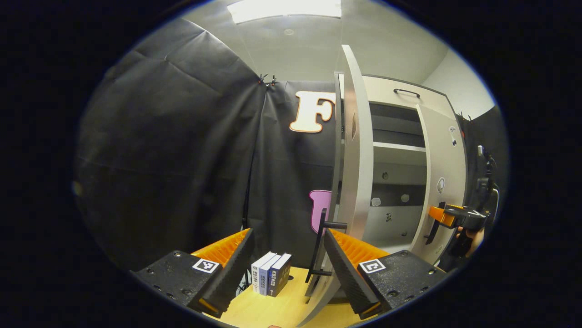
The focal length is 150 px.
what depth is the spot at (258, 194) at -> Approximately 711 millimeters.
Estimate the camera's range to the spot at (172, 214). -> Approximately 296 millimeters.
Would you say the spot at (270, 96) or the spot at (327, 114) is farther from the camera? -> The spot at (270, 96).
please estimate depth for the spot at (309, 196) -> Approximately 680 millimeters.
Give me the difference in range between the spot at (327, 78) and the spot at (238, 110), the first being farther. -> Approximately 1023 millimeters.
